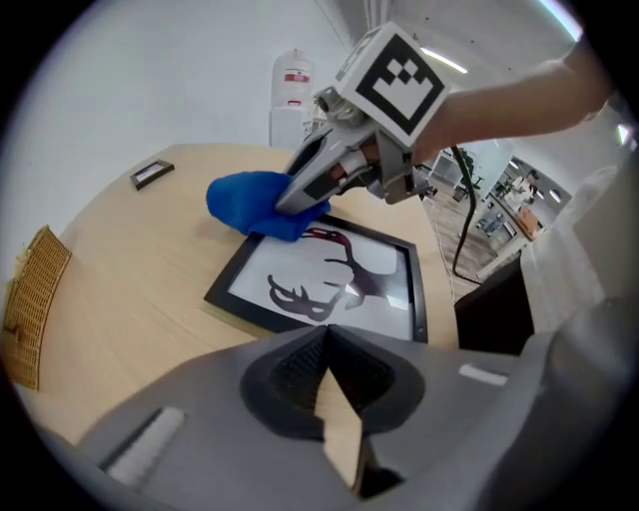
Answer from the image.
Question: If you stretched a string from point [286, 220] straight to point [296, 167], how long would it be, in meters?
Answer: About 0.064m

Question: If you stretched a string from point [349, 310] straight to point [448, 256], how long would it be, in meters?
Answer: About 1.962m

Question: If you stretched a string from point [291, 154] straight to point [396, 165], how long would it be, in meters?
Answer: About 0.363m

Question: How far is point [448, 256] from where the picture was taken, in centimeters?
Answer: About 144.3cm

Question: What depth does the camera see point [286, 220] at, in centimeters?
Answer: About 16.5cm

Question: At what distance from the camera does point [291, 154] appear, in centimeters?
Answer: About 36.7cm

